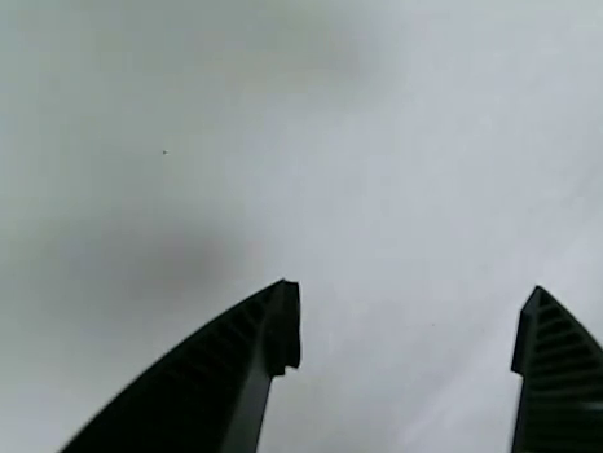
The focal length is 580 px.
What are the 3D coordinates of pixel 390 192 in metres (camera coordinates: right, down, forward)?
(0.032, -0.012, 0.208)

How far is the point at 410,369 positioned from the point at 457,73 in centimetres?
10.7

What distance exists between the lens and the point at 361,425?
214 mm

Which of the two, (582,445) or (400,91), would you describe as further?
(400,91)

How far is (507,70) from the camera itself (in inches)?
7.88

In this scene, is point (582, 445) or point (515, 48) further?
point (515, 48)

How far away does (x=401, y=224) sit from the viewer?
20.8 cm

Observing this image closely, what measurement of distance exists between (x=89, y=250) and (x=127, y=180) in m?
0.03

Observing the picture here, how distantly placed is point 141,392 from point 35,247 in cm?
14.8

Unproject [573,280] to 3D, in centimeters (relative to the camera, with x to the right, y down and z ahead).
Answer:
(9.5, 1.9, 20.1)

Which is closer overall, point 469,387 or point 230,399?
point 230,399

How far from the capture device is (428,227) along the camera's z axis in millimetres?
206

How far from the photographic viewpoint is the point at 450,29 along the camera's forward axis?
0.662ft

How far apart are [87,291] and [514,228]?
6.24 inches

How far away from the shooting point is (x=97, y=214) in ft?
0.73

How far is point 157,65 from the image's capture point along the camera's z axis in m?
0.22

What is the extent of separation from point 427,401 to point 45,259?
0.496ft

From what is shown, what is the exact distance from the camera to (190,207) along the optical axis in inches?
8.56

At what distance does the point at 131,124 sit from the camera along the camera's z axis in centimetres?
21.9

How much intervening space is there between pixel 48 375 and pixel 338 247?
4.75 inches

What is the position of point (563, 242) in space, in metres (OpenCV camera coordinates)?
(0.092, 0.006, 0.201)
